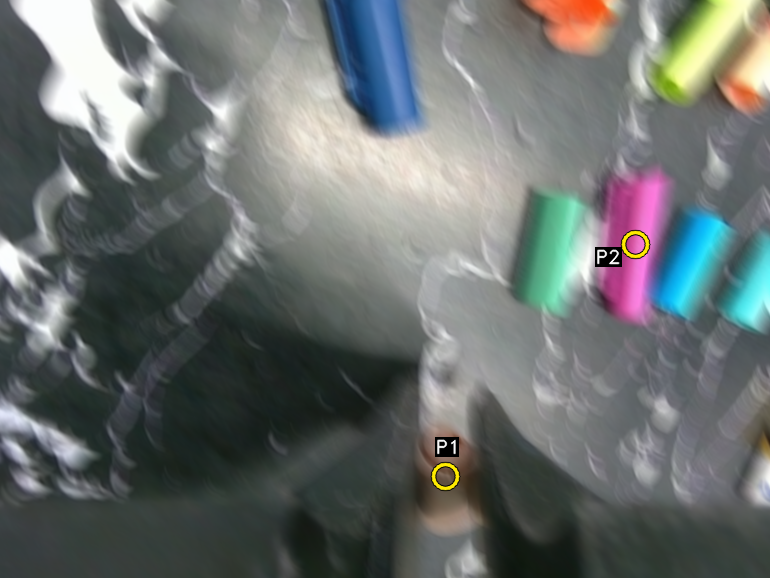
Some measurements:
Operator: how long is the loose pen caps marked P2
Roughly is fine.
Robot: 40 millimetres
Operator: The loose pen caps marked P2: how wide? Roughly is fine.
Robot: 14 millimetres
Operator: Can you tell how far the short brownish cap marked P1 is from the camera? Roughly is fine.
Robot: 128 millimetres
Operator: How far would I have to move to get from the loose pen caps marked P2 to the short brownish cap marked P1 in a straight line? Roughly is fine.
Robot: 83 millimetres
